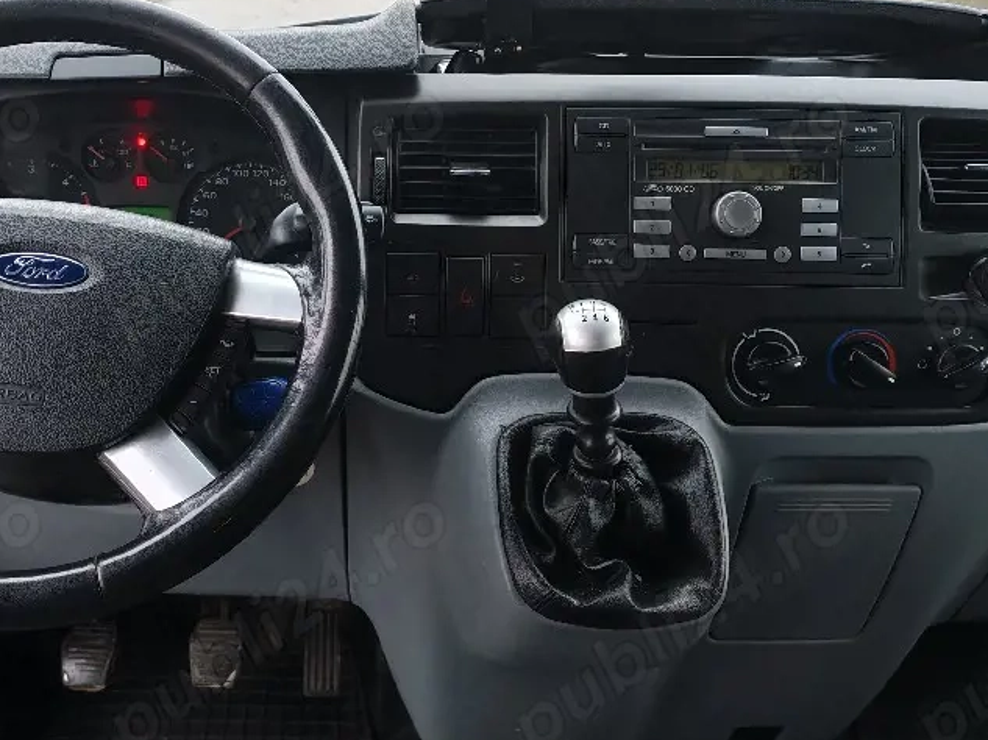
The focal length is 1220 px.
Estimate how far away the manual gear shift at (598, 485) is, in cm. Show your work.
Opposite edges: (607, 301), (607, 627)
True size: about 19.6 cm
Size in pixels = 627 - 301 = 326 px
Depth = focal length * true size / size in pixels = 1220 * 19.6 / 326 = 73.3 cm
